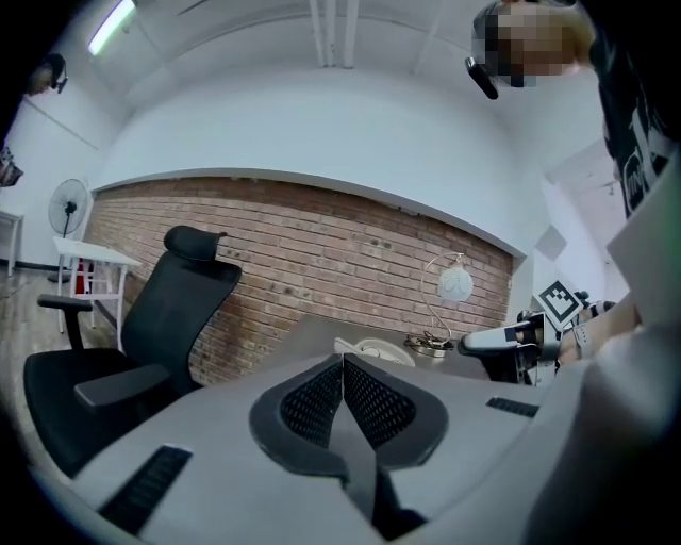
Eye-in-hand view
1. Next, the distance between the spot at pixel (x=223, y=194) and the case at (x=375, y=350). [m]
1.210 m
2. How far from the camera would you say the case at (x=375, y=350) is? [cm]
36.4 cm
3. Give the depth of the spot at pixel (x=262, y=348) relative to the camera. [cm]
78.6 cm
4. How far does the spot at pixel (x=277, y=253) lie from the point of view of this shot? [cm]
83.7 cm
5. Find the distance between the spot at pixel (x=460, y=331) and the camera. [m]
0.842 m
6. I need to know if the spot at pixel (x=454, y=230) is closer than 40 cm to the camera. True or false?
False
